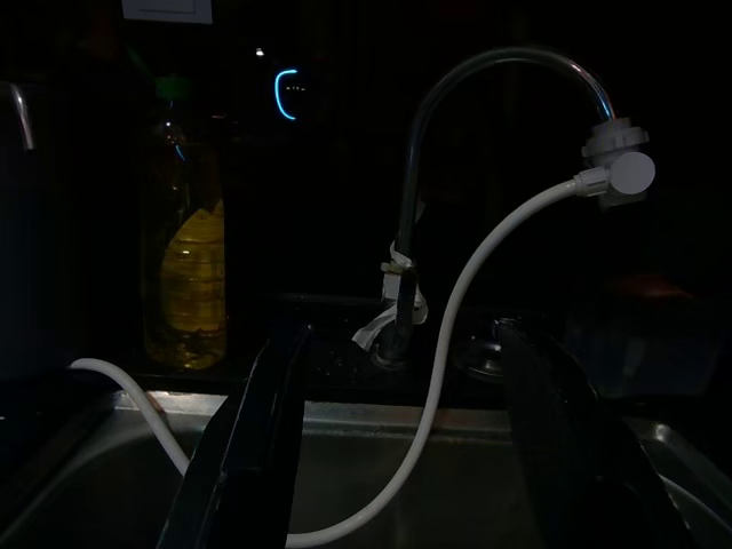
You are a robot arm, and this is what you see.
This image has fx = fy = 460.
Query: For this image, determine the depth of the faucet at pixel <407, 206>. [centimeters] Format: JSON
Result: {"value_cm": 42.3}
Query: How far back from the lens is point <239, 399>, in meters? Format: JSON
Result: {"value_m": 0.078}
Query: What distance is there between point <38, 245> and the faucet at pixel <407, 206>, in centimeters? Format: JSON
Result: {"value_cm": 31.1}
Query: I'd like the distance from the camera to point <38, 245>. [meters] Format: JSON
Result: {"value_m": 0.374}
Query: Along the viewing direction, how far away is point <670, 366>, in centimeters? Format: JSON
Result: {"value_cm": 44.6}
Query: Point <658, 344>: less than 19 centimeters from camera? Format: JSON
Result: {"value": false}
